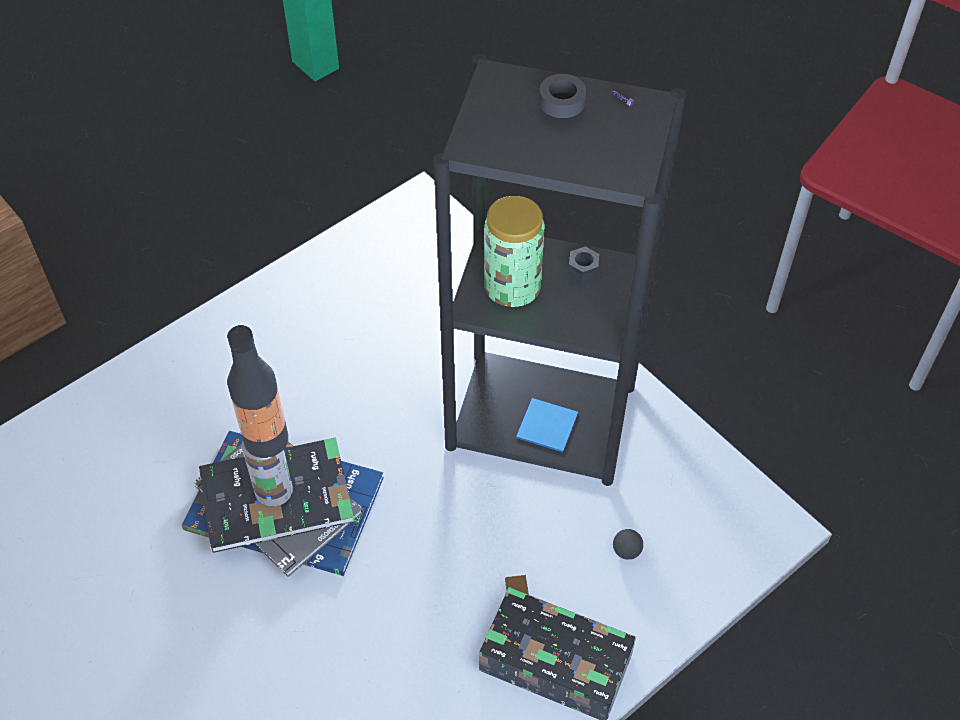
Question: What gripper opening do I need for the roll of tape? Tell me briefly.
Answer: Approximately 0.05 meters.

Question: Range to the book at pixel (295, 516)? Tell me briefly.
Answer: The book at pixel (295, 516) sits about 1.79 meters away.

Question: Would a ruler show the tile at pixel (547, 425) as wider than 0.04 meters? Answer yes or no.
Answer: yes

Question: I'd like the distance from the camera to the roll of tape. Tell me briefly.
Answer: Roughly 1.47 meters.

